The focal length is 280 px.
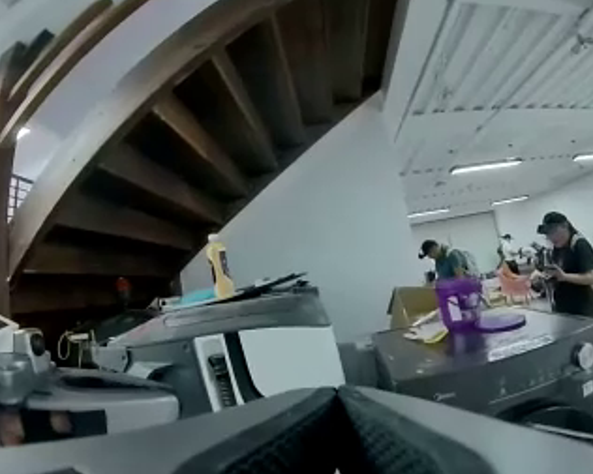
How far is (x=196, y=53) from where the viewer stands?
34.25 inches

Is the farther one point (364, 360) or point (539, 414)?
point (364, 360)

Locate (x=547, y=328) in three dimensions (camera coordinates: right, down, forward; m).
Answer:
(0.671, 0.247, 0.572)

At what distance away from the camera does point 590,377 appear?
0.434 meters

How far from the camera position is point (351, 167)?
2.057 metres

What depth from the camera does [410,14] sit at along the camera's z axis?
1.204 metres

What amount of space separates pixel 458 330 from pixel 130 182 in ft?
4.542

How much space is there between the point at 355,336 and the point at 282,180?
4.047 ft

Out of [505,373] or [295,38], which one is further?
[295,38]

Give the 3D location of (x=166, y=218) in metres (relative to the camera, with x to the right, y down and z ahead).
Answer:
(-0.826, -0.122, 1.756)

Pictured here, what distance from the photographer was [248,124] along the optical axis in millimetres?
1421

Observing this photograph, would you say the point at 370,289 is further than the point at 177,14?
Yes

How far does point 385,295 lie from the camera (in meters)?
1.934

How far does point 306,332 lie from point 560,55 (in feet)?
9.907

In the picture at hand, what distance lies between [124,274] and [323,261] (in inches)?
49.85

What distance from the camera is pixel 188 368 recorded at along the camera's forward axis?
66.7cm

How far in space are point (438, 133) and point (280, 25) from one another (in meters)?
2.632

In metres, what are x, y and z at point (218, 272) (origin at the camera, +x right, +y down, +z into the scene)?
(-0.257, 0.116, 0.929)

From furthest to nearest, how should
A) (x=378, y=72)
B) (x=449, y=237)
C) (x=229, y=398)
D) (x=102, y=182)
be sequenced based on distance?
1. (x=449, y=237)
2. (x=378, y=72)
3. (x=102, y=182)
4. (x=229, y=398)

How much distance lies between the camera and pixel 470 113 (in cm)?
263.0

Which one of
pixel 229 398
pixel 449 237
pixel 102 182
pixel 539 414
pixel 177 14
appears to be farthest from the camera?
pixel 449 237

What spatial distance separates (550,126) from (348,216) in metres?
3.400

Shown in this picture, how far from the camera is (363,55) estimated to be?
1.548m
